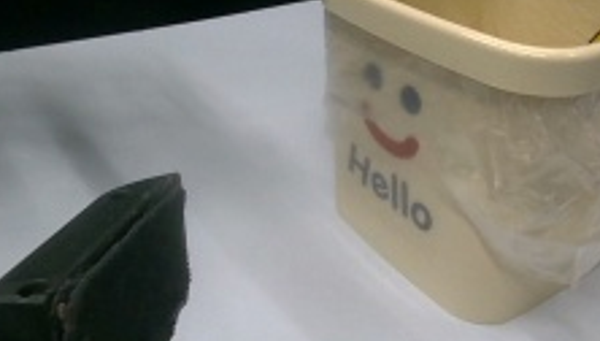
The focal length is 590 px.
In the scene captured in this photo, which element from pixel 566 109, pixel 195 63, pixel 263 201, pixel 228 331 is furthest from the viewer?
pixel 195 63

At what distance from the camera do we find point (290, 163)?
423 millimetres

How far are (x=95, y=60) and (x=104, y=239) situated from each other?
0.534 m

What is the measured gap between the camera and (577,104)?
0.220 m

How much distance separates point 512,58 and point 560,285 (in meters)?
0.154

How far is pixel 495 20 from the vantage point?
38.4 centimetres

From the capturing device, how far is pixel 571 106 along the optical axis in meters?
0.221

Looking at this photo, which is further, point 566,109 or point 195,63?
point 195,63

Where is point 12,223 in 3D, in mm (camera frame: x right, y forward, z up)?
(-170, 369, -32)

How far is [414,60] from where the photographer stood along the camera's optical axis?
26.0cm

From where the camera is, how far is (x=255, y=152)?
43.5 centimetres

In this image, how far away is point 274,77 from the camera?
546 mm

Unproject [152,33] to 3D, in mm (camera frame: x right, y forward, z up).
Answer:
(-150, 629, 141)

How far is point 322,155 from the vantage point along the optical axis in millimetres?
432

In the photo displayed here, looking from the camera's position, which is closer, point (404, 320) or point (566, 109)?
point (566, 109)

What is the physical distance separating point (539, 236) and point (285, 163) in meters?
0.209

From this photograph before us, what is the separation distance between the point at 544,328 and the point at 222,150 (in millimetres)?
253

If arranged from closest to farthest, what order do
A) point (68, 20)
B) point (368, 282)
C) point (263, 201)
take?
point (368, 282), point (263, 201), point (68, 20)

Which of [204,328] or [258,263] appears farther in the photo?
[258,263]

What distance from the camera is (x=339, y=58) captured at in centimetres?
31.1

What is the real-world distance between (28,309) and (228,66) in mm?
513

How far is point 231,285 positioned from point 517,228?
15.4 cm

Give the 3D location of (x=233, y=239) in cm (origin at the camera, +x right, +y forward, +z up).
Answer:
(-3.8, 35.3, -4.1)
